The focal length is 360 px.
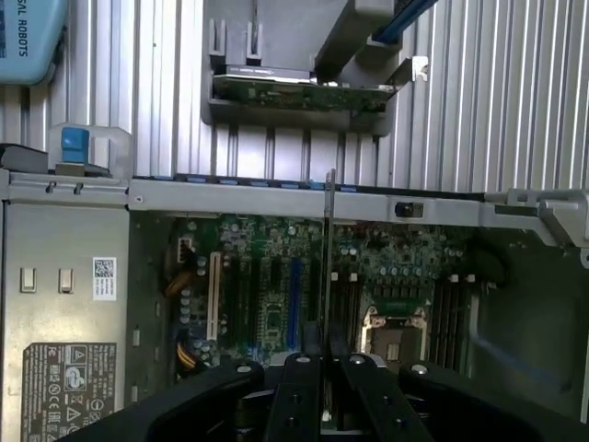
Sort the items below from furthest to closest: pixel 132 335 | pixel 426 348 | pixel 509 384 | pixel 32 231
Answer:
pixel 426 348 > pixel 509 384 > pixel 132 335 > pixel 32 231

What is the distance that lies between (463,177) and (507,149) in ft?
0.222

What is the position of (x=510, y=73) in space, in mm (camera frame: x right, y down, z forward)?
(261, -183, 432)

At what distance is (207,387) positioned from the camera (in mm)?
91

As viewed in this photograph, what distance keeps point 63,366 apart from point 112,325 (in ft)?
0.117

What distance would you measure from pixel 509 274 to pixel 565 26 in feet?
1.069

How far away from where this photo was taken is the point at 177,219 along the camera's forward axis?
35.5cm

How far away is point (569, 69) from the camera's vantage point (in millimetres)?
443

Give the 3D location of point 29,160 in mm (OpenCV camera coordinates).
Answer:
(-163, -40, 222)

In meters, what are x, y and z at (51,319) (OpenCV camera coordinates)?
(-0.140, 0.054, 0.208)

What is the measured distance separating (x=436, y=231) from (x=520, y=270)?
8.9cm

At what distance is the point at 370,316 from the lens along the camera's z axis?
1.287 ft

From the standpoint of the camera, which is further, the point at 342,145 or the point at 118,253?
the point at 342,145

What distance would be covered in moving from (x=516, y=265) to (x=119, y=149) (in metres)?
0.363

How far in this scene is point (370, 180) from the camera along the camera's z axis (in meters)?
0.409

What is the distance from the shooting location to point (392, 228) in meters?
0.391

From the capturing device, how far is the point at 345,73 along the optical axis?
1.276ft

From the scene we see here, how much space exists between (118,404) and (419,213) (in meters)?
0.224

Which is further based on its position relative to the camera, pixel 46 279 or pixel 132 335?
pixel 132 335

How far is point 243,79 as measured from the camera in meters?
0.303

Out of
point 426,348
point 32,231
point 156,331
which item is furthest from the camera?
point 426,348

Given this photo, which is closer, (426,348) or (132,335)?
(132,335)

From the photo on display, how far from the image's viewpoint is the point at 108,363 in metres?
0.215
